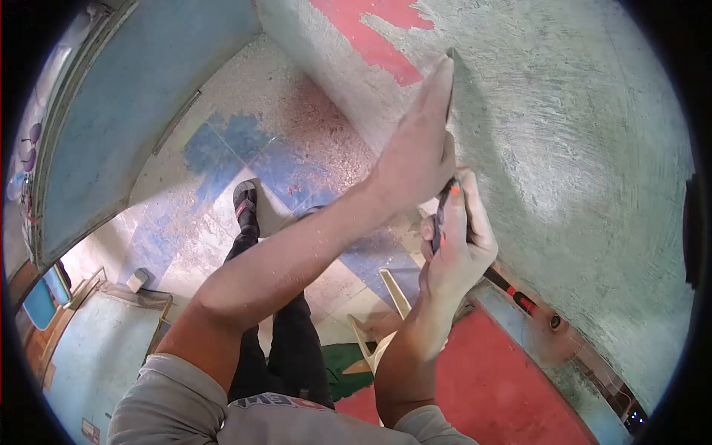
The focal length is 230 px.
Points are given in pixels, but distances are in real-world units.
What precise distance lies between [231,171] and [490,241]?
0.99 meters

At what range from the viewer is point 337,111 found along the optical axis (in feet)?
2.85

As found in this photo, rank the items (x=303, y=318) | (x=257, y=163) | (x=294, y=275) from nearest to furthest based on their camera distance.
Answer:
(x=294, y=275), (x=303, y=318), (x=257, y=163)

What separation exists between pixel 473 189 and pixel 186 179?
1.09 meters

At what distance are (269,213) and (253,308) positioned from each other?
84.9 centimetres

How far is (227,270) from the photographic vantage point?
0.679 feet

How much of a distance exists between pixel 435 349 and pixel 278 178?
35.47 inches

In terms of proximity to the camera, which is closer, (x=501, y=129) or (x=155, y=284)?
(x=501, y=129)

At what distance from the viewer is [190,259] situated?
97.4 cm

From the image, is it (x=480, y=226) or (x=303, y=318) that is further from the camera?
(x=303, y=318)

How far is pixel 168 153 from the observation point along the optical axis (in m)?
0.73

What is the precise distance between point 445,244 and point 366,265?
1014 mm

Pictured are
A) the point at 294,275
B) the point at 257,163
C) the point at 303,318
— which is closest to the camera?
the point at 294,275

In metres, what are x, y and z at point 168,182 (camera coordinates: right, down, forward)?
(-0.869, -0.232, 0.786)

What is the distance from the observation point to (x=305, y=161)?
0.94 meters

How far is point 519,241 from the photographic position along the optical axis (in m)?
0.38

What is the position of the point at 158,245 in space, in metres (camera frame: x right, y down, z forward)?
(-1.049, 0.077, 0.885)

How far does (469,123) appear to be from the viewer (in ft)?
0.93

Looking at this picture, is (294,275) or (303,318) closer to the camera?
(294,275)

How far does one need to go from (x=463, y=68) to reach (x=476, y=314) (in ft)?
5.93

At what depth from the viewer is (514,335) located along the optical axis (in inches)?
40.12

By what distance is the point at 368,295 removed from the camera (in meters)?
1.30

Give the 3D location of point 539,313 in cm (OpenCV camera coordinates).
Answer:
(87.6, 38.5, 75.5)
